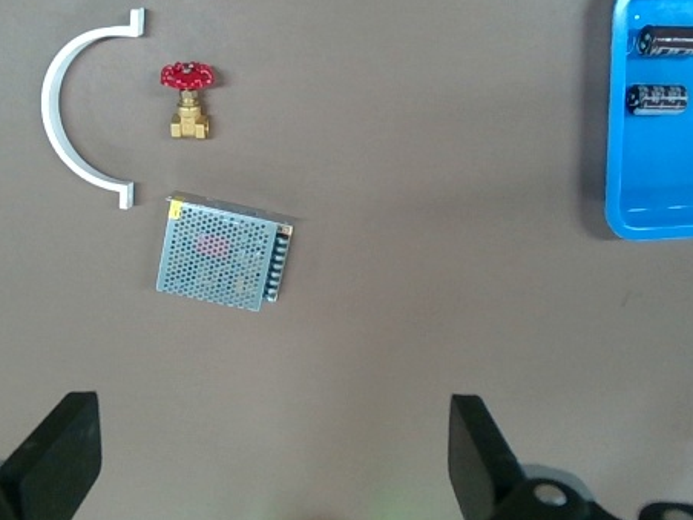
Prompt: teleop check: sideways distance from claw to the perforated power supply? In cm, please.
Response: Left: 7.8 centimetres

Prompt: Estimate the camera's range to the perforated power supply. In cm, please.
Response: Approx. 60.7 centimetres

